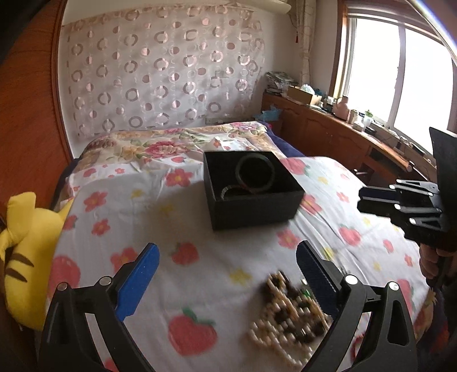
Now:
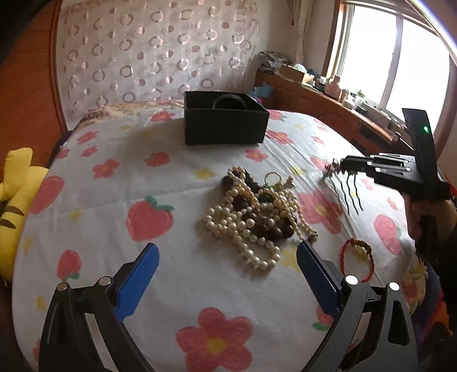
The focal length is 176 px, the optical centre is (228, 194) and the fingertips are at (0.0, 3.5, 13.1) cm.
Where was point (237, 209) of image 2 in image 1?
[278, 320]
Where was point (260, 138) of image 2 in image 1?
[291, 215]
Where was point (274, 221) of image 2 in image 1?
[310, 328]
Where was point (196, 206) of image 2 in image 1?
[238, 319]
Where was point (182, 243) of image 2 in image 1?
[229, 357]
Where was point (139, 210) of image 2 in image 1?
[180, 326]
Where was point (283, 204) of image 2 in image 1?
[319, 312]
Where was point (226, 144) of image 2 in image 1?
[256, 226]
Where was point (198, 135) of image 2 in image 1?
[226, 221]
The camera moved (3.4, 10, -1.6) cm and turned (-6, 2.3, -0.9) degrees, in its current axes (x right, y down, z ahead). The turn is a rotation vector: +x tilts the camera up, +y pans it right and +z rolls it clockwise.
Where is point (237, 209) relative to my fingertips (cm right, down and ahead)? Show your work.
Same point in image 1: (278, 320)
Lens distortion: too large to triangulate
Depth by eye ~ 17.0 cm
Right of the camera = (x - centre x) * depth / focal length = (237 - 228) * 17.0 / 176 = 0.9 cm
Down from the camera = (y - centre y) * depth / focal length = (209 - 194) * 17.0 / 176 = 1.4 cm
From the fingertips = (right, down, depth) - fingertips = (0.9, 1.4, 17.0) - (0.0, 3.5, 13.1) = (0.9, -2.1, 3.9) cm
Between the fingers? no
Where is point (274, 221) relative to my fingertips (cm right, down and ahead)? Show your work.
Same point in image 1: (310, 328)
Lens distortion: too large to triangulate
Depth by eye ~ 15.9 cm
Right of the camera ~ 4.3 cm
Down from the camera ~ 2.5 cm
From the fingertips = (right, down, depth) - fingertips = (4.3, 2.5, 15.9) - (0.0, 3.5, 13.1) = (4.3, -1.0, 2.8) cm
Between the fingers? no
